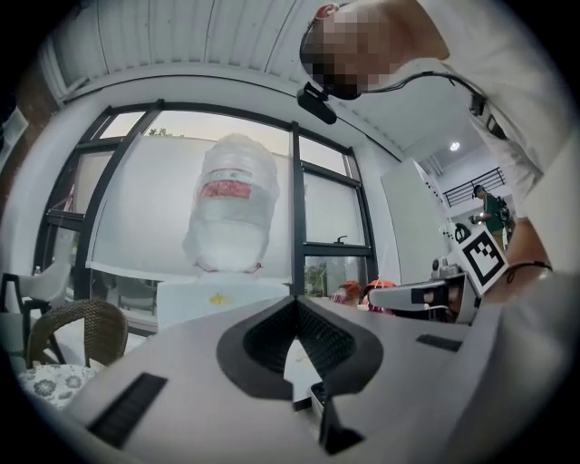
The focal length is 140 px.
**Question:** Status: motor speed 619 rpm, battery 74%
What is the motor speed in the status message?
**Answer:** The motor speed is 619 rpm.

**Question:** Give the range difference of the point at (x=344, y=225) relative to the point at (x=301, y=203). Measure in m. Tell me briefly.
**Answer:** The point at (x=344, y=225) sits deeper in the scene than the point at (x=301, y=203), by 0.23 meters.

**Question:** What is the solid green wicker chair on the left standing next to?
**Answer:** The wicker chair on the left is brown, not green, and it stands next to a seat or table with a patterned white surface.

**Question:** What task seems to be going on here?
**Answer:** Someone operating or testing a hand-held gripper

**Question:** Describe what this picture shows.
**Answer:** A fisheye view past a dark gripper shows a room with large black-framed windows, a big plastic-wrapped water bottle, a brown wicker chair and a person in a white shirt leaning in from the right.

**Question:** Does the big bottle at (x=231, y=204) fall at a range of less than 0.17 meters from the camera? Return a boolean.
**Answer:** False

